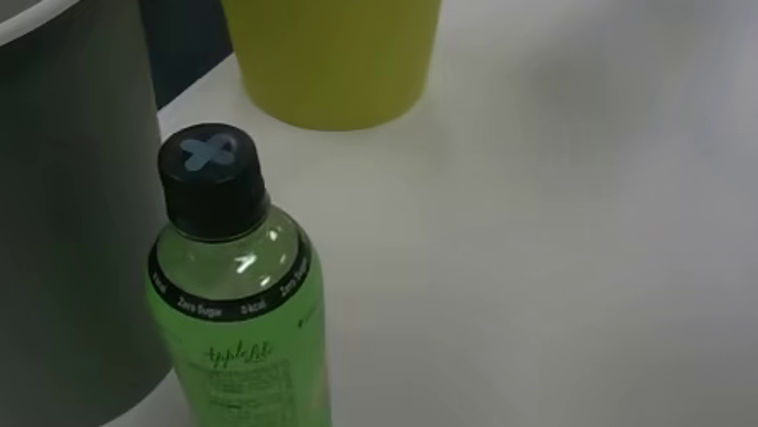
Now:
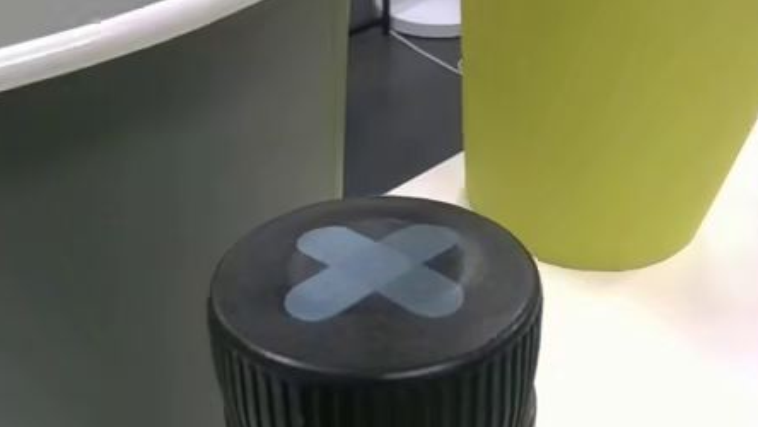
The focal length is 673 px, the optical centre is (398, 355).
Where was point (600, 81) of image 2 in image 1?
out of view
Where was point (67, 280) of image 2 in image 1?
[28, 140]
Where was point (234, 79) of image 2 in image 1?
[93, 20]
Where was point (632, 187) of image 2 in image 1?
[363, 58]
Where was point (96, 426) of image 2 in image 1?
[47, 237]
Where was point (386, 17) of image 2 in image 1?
out of view
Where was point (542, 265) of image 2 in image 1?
[314, 131]
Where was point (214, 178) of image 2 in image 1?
[91, 75]
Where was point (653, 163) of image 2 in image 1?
[372, 38]
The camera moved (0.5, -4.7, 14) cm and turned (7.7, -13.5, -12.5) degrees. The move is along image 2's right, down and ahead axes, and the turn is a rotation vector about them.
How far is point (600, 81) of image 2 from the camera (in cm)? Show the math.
Match in image 1: out of view, so can't triangulate
Estimated depth ≈ 31.5 cm
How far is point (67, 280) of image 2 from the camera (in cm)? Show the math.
Match in image 1: (28, 140)
Lens distortion: small
Without the rotation = (28, 140) rotated by (-7.7, 13.5, 12.5) degrees = (260, 200)
Disparity in x = 260 - 67 = 193 px
Pixels from centre = 260 - 398 = -138 px
Depth = (focal length · move right - pixels from centre · move ahead) / disparity = (673 · 0.5 - (-138) · 14) / 193 = (336.5 - (-1932)) / 193 = 2268.5 / 193 = 11.8 cm
